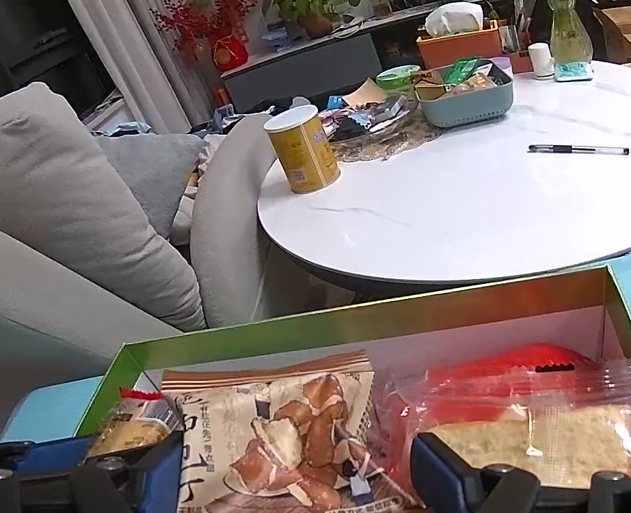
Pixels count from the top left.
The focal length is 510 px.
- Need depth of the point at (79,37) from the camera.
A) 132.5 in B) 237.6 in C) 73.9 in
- C) 73.9 in
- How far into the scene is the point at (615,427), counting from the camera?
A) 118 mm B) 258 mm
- A) 118 mm
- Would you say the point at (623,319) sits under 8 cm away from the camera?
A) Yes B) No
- B) No
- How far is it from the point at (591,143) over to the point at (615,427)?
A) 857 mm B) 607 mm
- B) 607 mm
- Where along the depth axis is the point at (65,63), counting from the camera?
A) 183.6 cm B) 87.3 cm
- A) 183.6 cm
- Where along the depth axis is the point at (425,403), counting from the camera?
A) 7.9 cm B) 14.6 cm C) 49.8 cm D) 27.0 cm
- B) 14.6 cm
